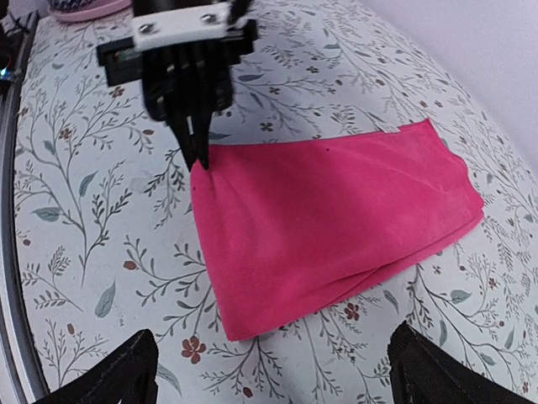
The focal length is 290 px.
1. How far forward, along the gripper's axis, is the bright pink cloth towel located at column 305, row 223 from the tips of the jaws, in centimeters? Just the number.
13.3
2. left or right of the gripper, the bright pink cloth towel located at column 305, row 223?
right
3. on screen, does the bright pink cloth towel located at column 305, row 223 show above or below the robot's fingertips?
above
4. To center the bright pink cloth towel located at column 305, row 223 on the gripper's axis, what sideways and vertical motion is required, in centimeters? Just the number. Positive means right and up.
2.7, -2.5
